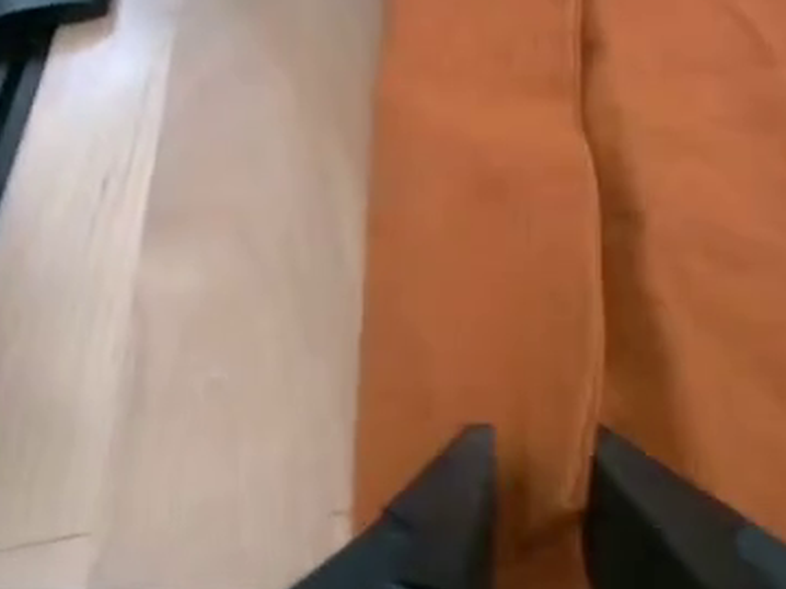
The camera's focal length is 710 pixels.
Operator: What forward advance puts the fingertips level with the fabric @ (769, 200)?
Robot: It's 6.1 cm.
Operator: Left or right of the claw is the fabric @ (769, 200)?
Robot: Right for the fabric @ (769, 200).
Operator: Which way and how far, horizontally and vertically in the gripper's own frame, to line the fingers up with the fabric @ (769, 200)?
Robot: Shift 5.5 cm to the right and 2.7 cm up.
